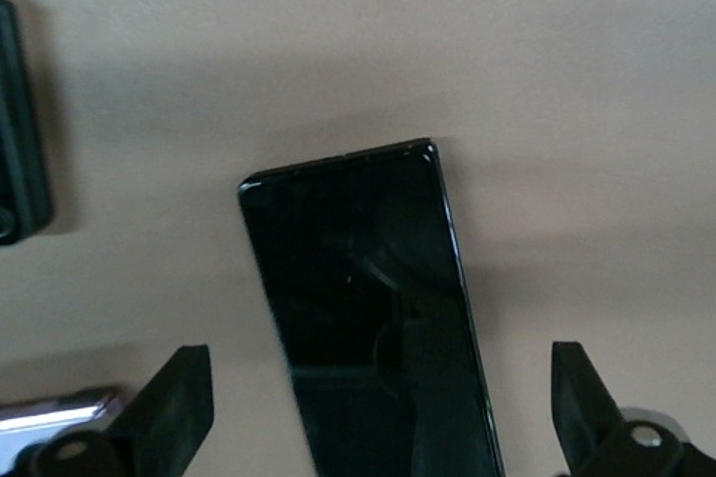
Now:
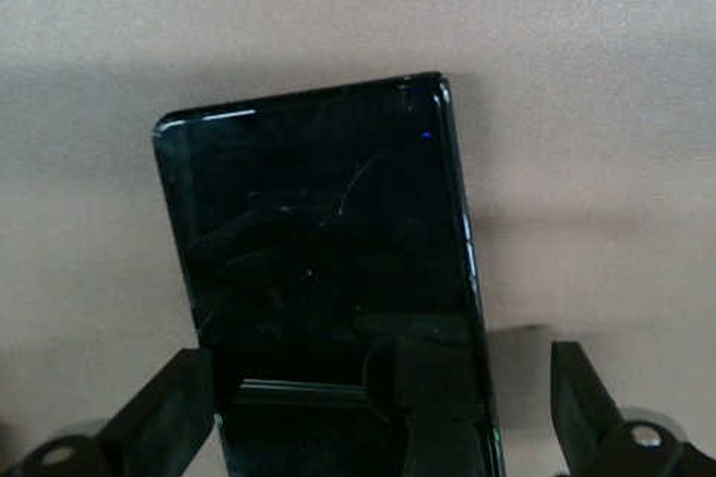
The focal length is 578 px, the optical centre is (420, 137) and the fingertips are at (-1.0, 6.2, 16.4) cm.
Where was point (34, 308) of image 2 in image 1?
[158, 309]
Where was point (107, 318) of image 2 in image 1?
[210, 314]
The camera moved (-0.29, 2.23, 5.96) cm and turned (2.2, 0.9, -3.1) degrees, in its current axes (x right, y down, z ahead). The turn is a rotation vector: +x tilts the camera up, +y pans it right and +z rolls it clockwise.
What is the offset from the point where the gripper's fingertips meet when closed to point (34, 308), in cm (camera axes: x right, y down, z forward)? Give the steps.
Same point in image 1: (158, 309)
Lens distortion: small
Corrected for the turn = (158, 309) rotated by (-2.2, -0.9, 3.1) degrees = (134, 320)
Shift in x = 134 − 34 = 100 px
Pixels from centre = 134 − 420 = -286 px
Depth = (focal length × move right − pixels from centre × move ahead) / shift = (578 × (-0.29) − (-286) × 5.96) / 100 = (-167.62 − (-1704.56)) / 100 = 1536.94 / 100 = 15.4 cm
Right of the camera = (x − centre x) × depth / focal length = (34 − 420) × 15.4 / 578 = -10.3 cm
Down from the camera = (y − centre y) × depth / focal length = (308 − 137) × 15.4 / 578 = 4.6 cm
Offset = (right, down, depth) − fingertips = (-10.3, 4.6, 15.4) − (-1.0, 6.2, 16.4) = (-9.3, -1.6, -1.0) cm
Between the fingers? no
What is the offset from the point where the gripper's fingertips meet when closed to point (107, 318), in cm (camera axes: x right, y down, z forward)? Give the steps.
Same point in image 1: (210, 314)
Lens distortion: small
Corrected for the turn = (210, 314) rotated by (-2.2, -0.9, 3.1) degrees = (187, 328)
Shift in x = 187 − 107 = 80 px
Pixels from centre = 187 − 420 = -233 px
Depth = (focal length × move right − pixels from centre × move ahead) / shift = (578 × (-0.29) − (-233) × 5.96) / 80 = (-167.62 − (-1388.68)) / 80 = 1221.06 / 80 = 15.3 cm
Right of the camera = (x − centre x) × depth / focal length = (107 − 420) × 15.3 / 578 = -8.3 cm
Down from the camera = (y − centre y) × depth / focal length = (318 − 137) × 15.3 / 578 = 4.8 cm
Offset = (right, down, depth) − fingertips = (-8.3, 4.8, 15.3) − (-1.0, 6.2, 16.4) = (-7.3, -1.4, -1.1) cm
Between the fingers? no
